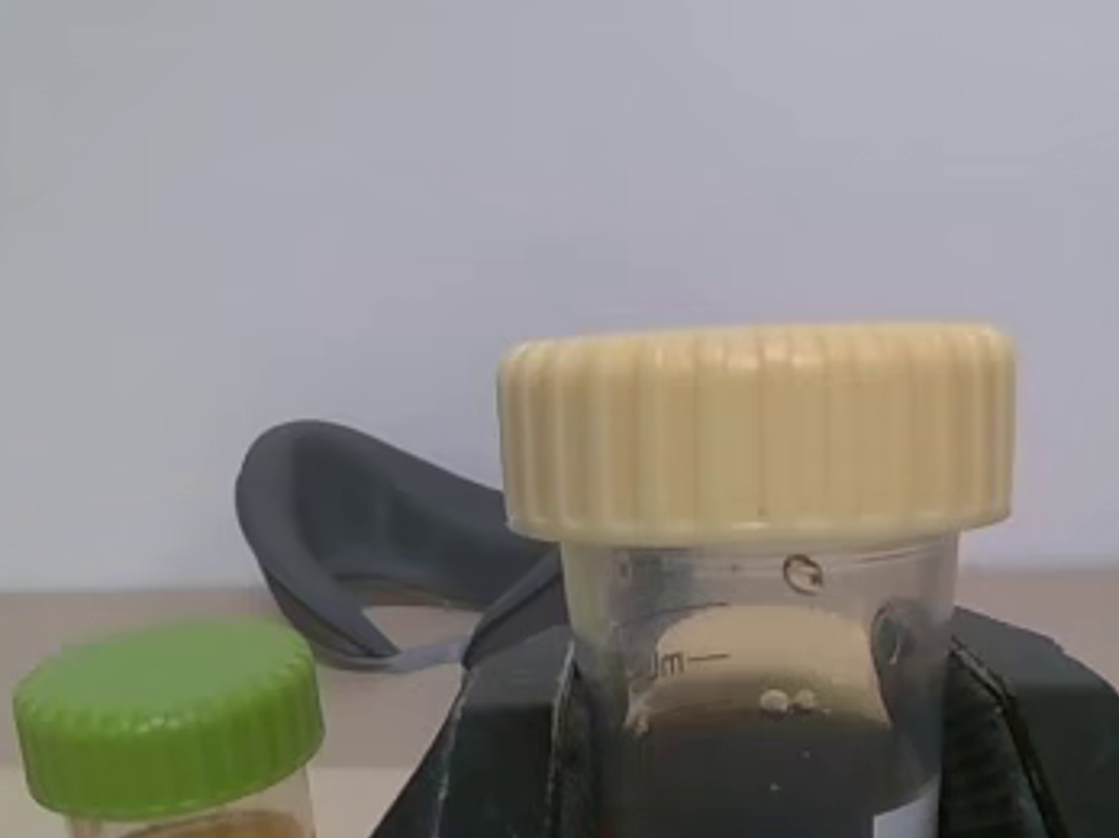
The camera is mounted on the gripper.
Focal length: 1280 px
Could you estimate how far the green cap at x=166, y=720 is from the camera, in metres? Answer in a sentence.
The estimated depth of the green cap at x=166, y=720 from the camera is 0.149 metres.

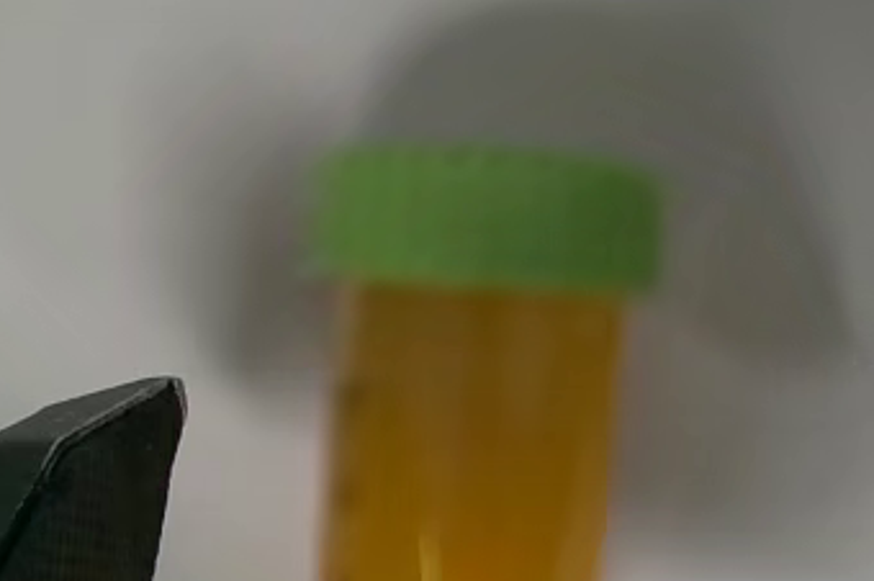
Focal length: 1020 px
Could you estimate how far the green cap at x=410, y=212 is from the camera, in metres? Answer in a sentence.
The estimated depth of the green cap at x=410, y=212 from the camera is 0.095 metres.

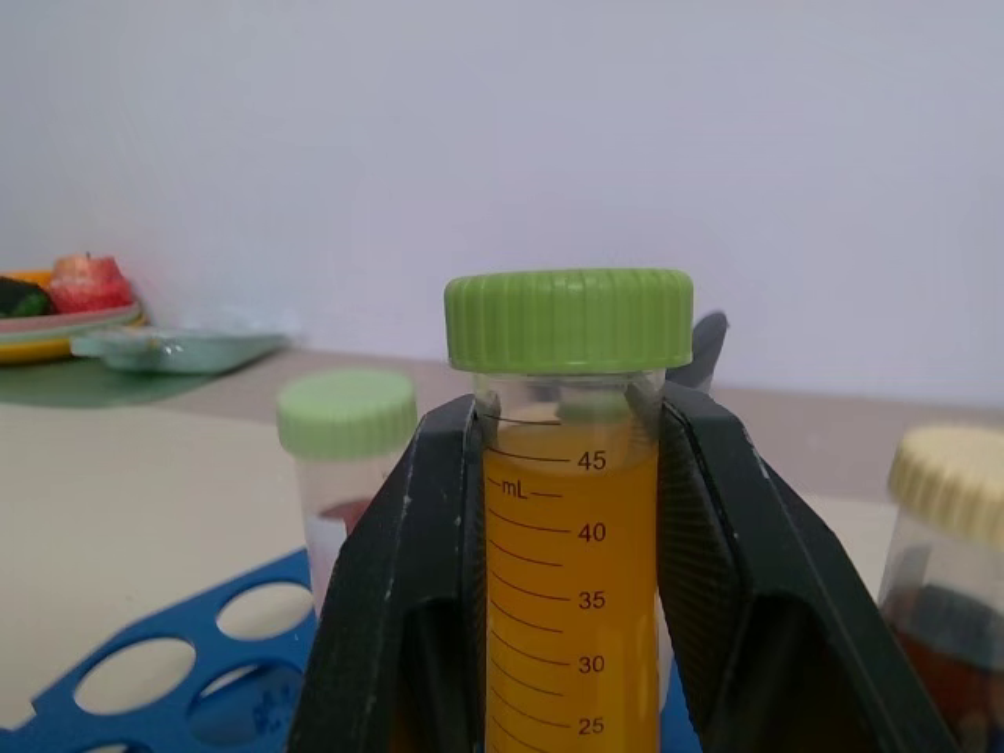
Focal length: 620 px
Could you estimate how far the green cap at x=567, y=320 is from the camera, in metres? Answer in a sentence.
The estimated depth of the green cap at x=567, y=320 from the camera is 0.074 metres.

